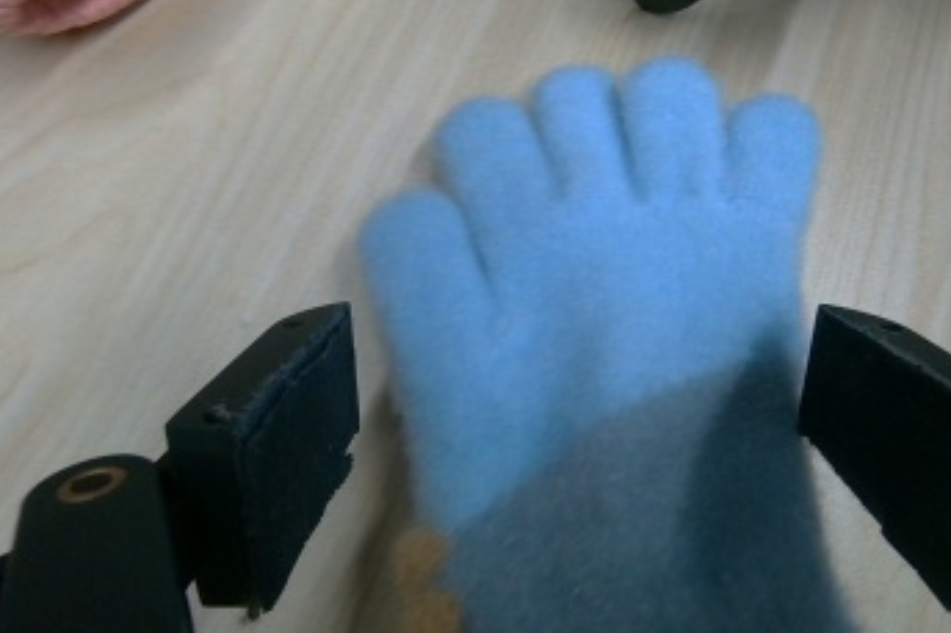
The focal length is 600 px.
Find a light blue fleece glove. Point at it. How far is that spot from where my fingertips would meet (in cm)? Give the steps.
Where the fingertips would meet: at (579, 341), depth ~ 11.4 cm
Light blue fleece glove: at (606, 313), depth ~ 10.1 cm
Ahead = object depth - fingertip depth = 10.1 - 11.4 = -1.3 cm
Right of the fingertips ~ 0.4 cm
Down from the fingertips ~ -0.5 cm
Distance = sqrt(ahead**2 + right**2 + down**2) = sqrt((-1.3)**2 + 0.4**2 + (-0.5)**2) = 1.4 cm
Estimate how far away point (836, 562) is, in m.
0.12
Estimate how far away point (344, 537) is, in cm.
10.7
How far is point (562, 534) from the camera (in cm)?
8.8
